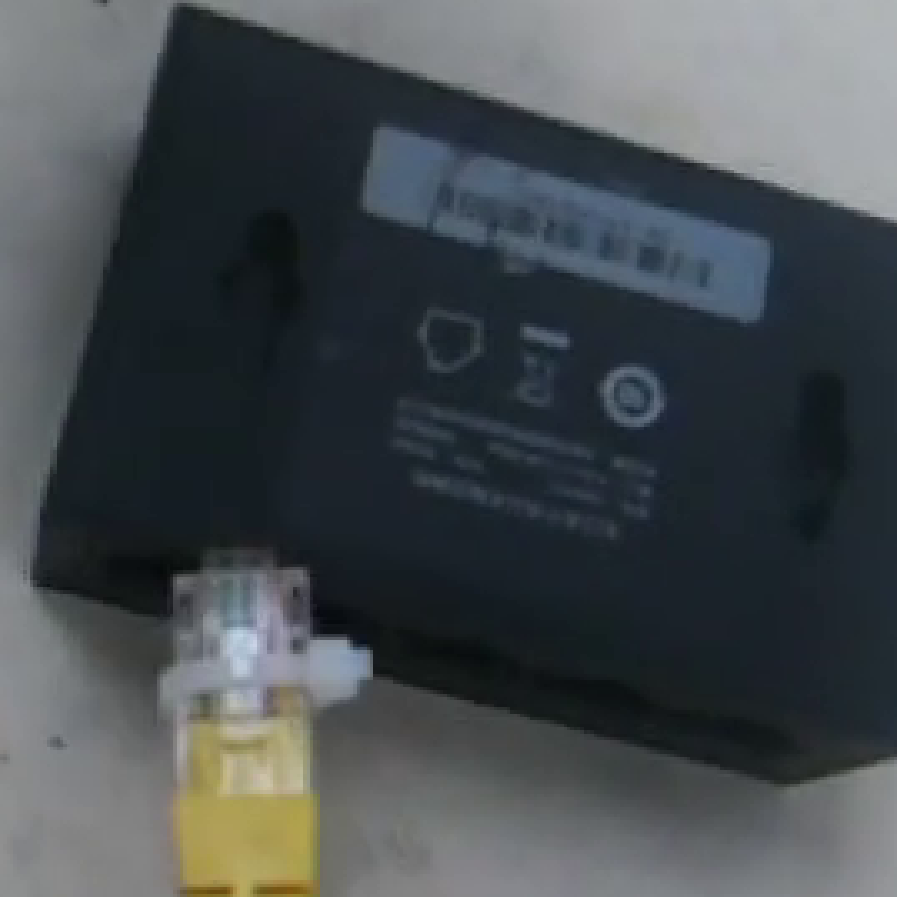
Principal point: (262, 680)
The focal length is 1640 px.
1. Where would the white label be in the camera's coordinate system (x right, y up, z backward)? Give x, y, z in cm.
(2.9, 4.2, -15.4)
